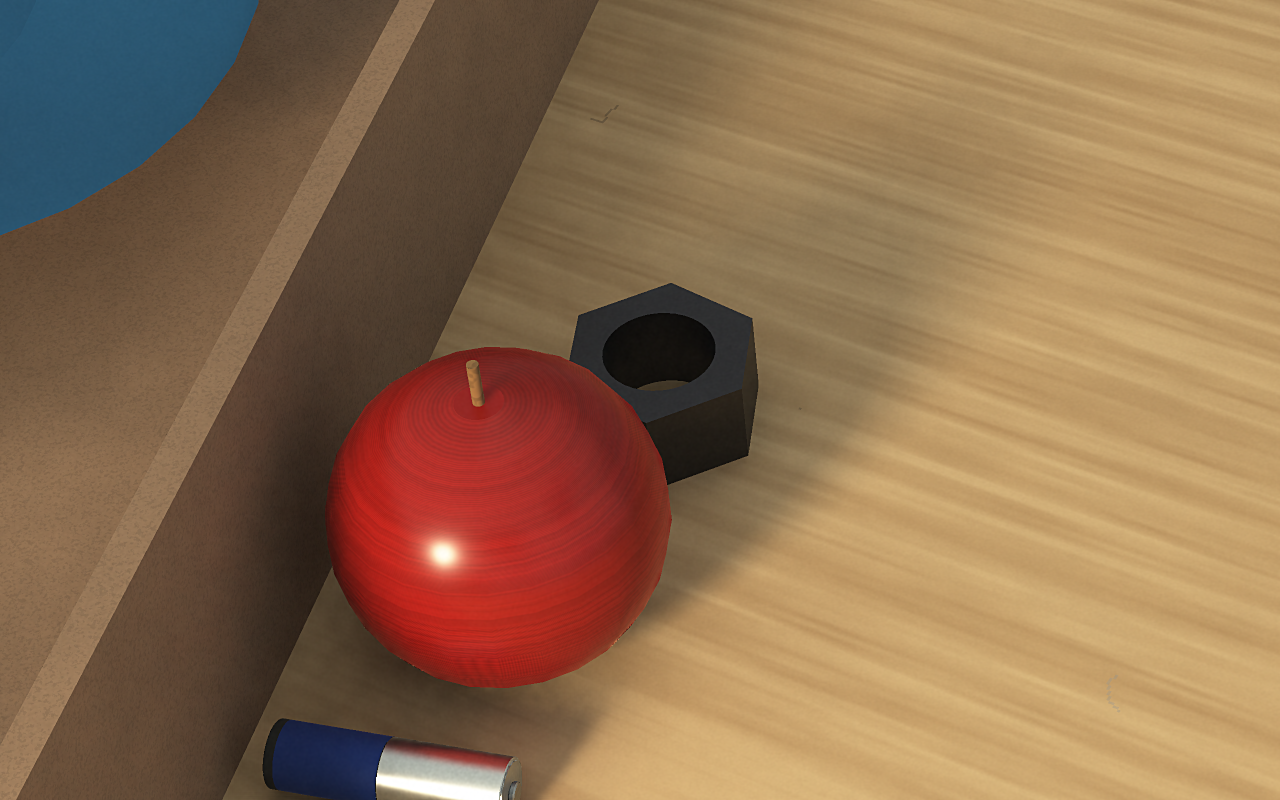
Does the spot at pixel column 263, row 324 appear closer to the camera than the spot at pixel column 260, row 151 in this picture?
yes
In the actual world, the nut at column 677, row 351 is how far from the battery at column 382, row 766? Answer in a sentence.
The Euclidean distance from the nut at column 677, row 351 to the battery at column 382, row 766 measures 132 millimetres.
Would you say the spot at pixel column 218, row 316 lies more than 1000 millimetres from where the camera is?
no
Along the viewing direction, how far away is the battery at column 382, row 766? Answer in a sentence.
From the viewpoint of this photo, the battery at column 382, row 766 is 678 millimetres away.
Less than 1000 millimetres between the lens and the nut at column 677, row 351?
yes
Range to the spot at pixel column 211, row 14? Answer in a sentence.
Along the camera's viewing axis, the spot at pixel column 211, row 14 is 814 millimetres out.
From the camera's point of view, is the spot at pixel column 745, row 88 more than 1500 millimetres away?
no
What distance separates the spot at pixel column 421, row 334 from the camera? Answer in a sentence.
The camera sees the spot at pixel column 421, row 334 at a depth of 775 millimetres.
